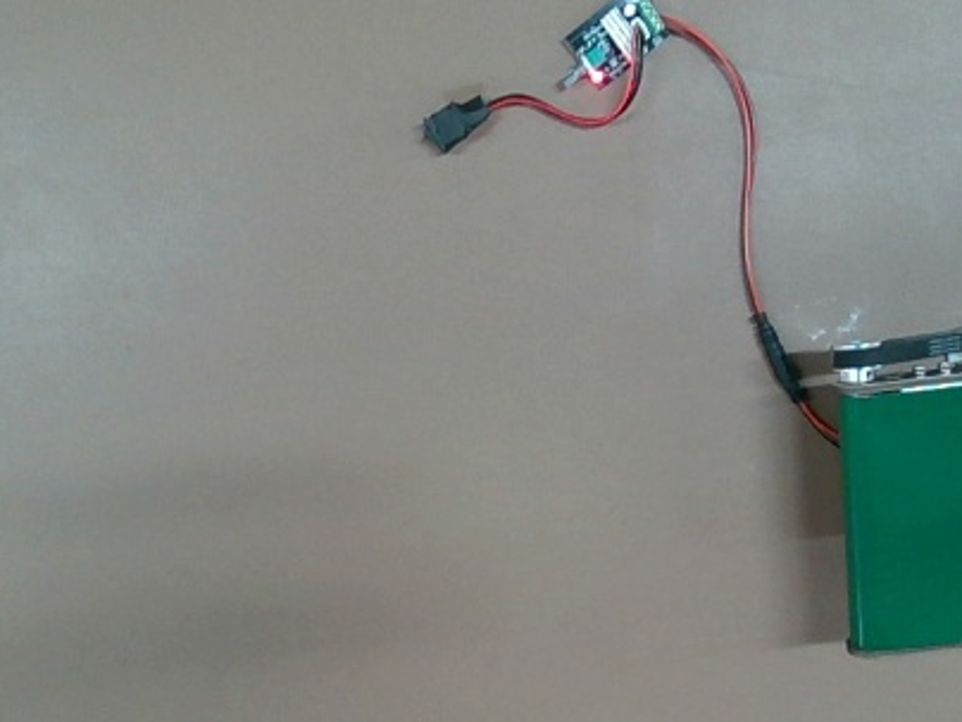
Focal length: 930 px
I'd like to know the width of the small circuit board at 627,27. Use millimeters. Roughly is fine. Format: JSON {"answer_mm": 34}
How long is the small circuit board at 627,27 at its longest point in millimeters? Roughly is fine. Format: JSON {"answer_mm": 63}
